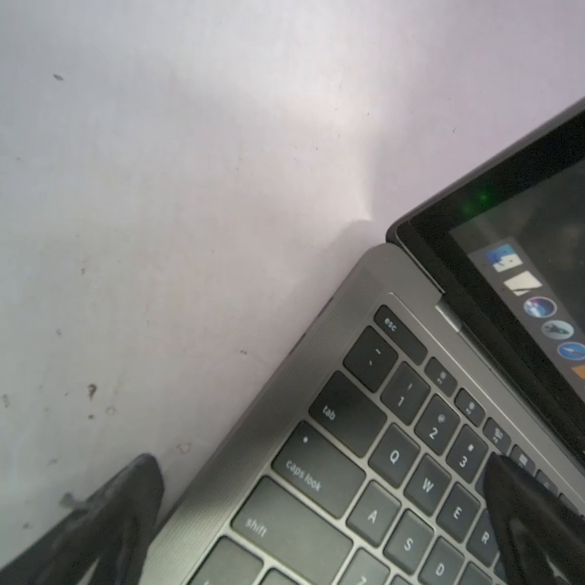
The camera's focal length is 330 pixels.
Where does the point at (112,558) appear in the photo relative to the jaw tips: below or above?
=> Below.
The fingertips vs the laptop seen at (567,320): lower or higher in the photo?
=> Lower.
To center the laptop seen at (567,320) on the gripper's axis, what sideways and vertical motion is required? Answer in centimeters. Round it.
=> 8 cm to the right / 3 cm up.
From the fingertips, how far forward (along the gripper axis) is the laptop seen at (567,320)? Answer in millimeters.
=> Roughly 31 mm.
